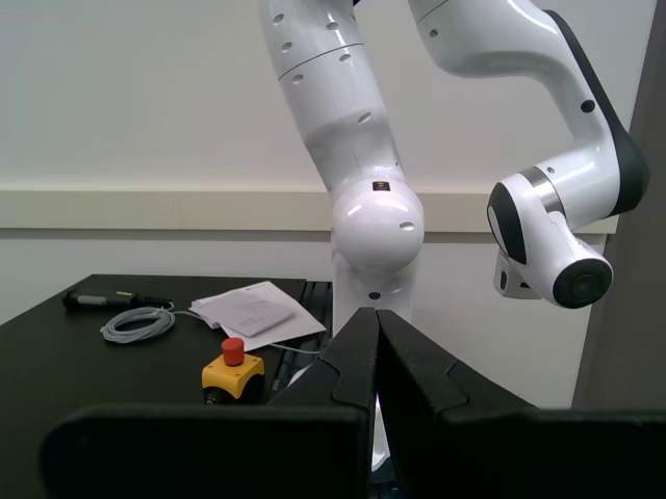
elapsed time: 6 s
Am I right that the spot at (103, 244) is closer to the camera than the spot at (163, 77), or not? no
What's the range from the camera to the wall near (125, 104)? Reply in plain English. That's 65.1 centimeters.
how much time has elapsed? 6 seconds have elapsed.
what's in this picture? a white robot arm stands in front of a pale wall, next to a black table holding a yellow box with a red button, some papers, a coiled grey cable and a dark handheld device, with dark gripper parts in the foreground.
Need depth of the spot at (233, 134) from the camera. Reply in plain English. 66.7 centimeters, roughly.
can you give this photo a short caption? a glossy white robot arm beside a black table.
